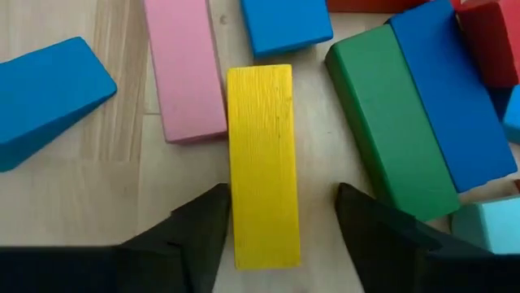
Query: which is closer to the gripper fingertips, the pink block seen at x=185, y=68 or the long yellow block seen at x=260, y=163?
Result: the long yellow block
Query: Toward the green block seen at x=390, y=138: must the pink block seen at x=185, y=68 shift left or right in the frame?
Result: right
Query: Which direction on screen, down or up, brings the green block seen at x=390, y=138 to the pink block seen at x=185, y=68?
Result: up
